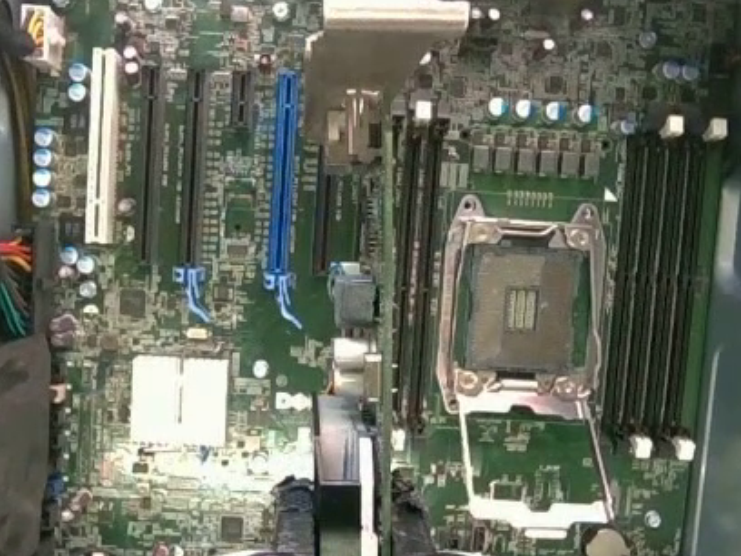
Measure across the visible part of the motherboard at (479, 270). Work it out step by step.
Real size ≈ 30.1 cm
Edges: (64, 264), (707, 274)
Size in pixels = √((707 - 64)² + (274 - 264)²) = 643 px
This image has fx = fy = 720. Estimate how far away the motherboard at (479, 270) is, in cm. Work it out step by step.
Distance from the camera = focal length × real size / size in pixels = 720 × 30.1 / 643 = 33.7 cm
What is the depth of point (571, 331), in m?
0.337
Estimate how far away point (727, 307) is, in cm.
32.9
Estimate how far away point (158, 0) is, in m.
0.324
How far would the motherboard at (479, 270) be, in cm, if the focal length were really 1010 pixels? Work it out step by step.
Distance from the camera = focal length × real size / size in pixels = 1010 × 30.1 / 643 = 47.3 cm
